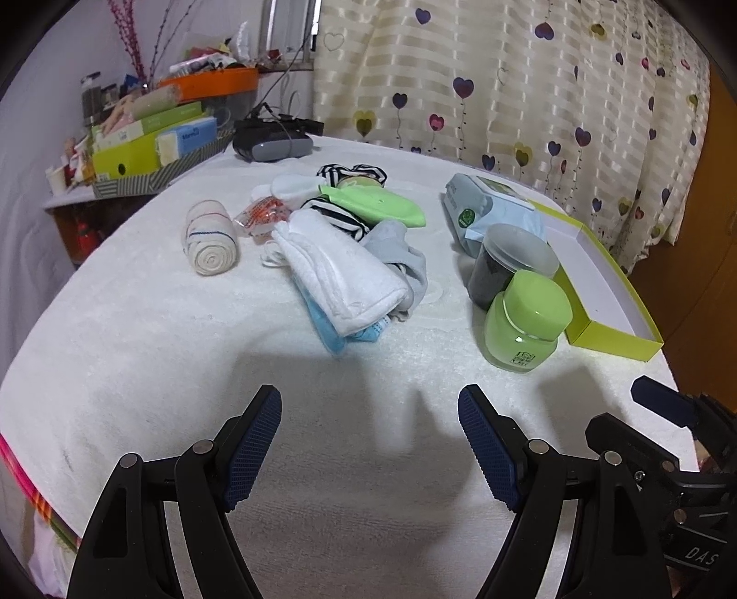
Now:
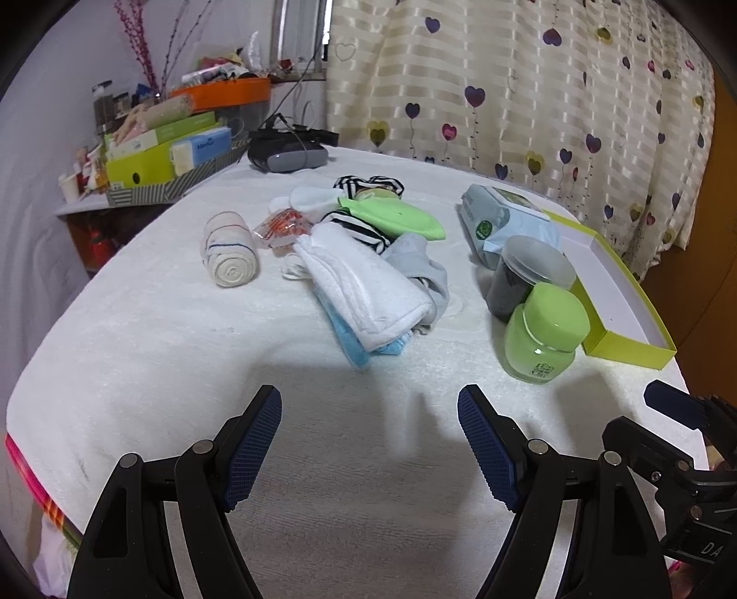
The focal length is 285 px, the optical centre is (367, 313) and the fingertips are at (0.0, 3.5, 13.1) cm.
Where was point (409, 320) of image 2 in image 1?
[384, 305]
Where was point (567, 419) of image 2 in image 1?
[550, 410]
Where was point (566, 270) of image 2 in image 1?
[550, 259]
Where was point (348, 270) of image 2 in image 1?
[324, 256]
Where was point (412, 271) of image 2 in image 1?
[390, 257]
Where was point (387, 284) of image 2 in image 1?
[363, 270]
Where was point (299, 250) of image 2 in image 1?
[276, 236]
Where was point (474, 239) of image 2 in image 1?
[456, 228]
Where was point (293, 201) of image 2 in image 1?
[274, 189]
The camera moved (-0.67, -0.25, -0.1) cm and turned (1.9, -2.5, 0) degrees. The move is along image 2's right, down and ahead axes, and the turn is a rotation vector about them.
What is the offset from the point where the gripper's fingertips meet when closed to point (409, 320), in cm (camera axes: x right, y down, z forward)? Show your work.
In image 1: (384, 305)
Lens distortion: small
Without the rotation = (384, 305) rotated by (-1.9, 2.5, 0) degrees = (397, 314)
Parallax in x = 397 - 409 = -12 px
Pixels from centre = 397 - 367 = 30 px
Depth = (focal length * move right - pixels from centre * move ahead) / parallax = (285 * (-0.67) - 30 * (-0.1)) / (-12) = (-190.95 - (-3)) / (-12) = -187.95 / (-12) = 15.7 cm
Right of the camera = (x - centre x) * depth / focal length = (409 - 367) * 15.7 / 285 = 2.3 cm
Down from the camera = (y - centre y) * depth / focal length = (320 - 313) * 15.7 / 285 = 0.4 cm
Offset = (right, down, depth) - fingertips = (2.3, 0.4, 15.7) - (0.0, 3.5, 13.1) = (2.3, -3.1, 2.6) cm
Between the fingers? no
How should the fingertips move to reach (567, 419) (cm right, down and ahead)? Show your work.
In image 1: (550, 410)
Lens distortion: too large to triangulate
Depth by eye ≈ 16.0 cm
Right of the camera ≈ 14.7 cm
Down from the camera ≈ 7.8 cm
Offset = (right, down, depth) - fingertips = (14.7, 7.8, 16.0) - (0.0, 3.5, 13.1) = (14.7, 4.3, 2.9) cm
Between the fingers? no
